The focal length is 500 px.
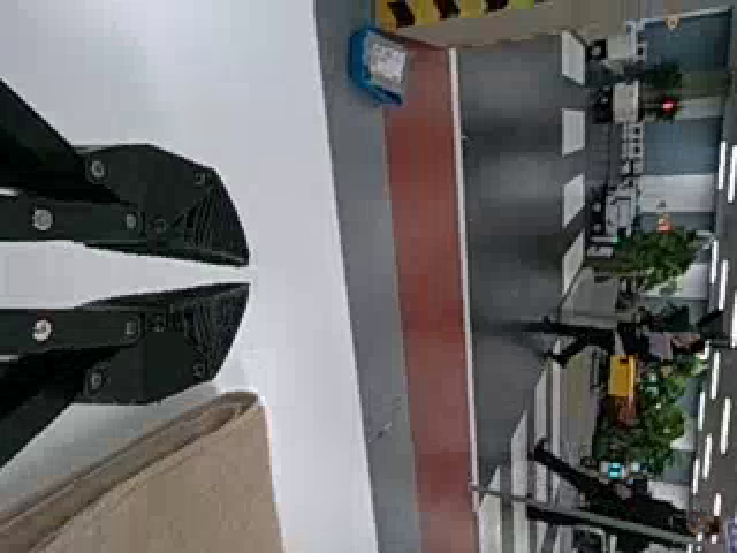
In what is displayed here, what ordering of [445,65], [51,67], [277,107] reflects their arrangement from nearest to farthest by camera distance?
[51,67] < [277,107] < [445,65]

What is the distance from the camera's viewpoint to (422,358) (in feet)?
9.508

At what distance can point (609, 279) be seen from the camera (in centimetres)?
883.6

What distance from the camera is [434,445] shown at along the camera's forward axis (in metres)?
3.091

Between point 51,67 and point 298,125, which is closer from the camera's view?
point 51,67

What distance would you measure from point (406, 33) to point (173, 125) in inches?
83.62

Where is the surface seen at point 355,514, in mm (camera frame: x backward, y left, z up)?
(-532, 12, -253)

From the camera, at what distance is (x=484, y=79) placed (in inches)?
135.49

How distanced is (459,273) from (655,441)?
8.715 meters

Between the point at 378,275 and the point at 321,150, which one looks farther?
the point at 378,275

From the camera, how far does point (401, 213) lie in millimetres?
2545

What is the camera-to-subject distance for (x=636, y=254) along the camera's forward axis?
833.1 cm

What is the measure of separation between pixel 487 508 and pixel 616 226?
21.849ft

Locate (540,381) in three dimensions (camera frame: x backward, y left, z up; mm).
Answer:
(-5427, -1926, -1173)

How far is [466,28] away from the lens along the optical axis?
217.1cm

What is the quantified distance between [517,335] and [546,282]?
1.349m

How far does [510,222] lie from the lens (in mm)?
4199

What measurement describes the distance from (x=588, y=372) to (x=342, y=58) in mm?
8133

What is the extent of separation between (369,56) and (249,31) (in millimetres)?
1681

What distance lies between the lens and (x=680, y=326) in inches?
232.38

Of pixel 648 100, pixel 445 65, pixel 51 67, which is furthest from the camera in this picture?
pixel 648 100

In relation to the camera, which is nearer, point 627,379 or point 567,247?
point 567,247

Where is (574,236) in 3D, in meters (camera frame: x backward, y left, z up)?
(-7.088, -3.042, 0.595)
